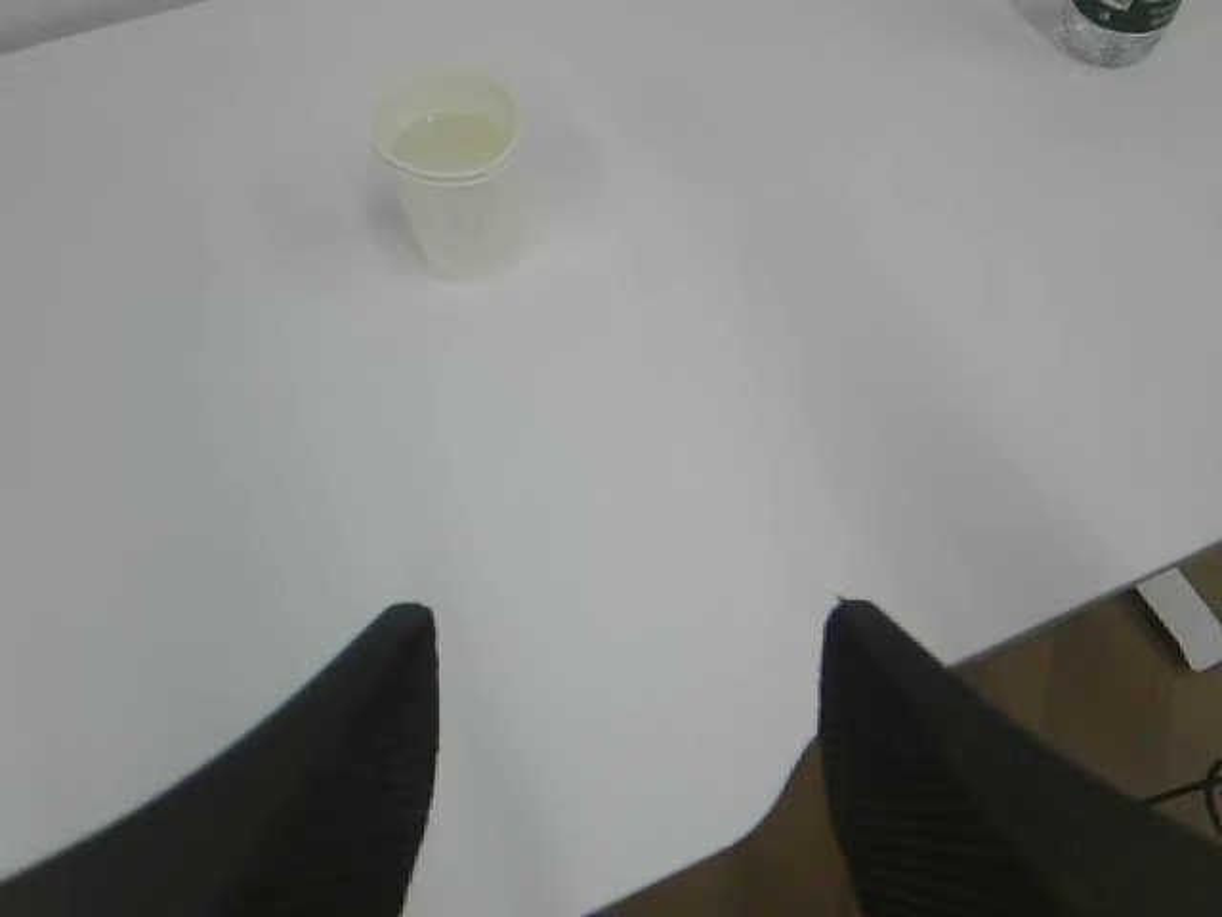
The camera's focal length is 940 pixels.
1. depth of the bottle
Roughly 0.566 m
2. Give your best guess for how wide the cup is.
Roughly 0.053 m
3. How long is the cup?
Roughly 0.098 m
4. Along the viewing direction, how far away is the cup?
Roughly 0.473 m
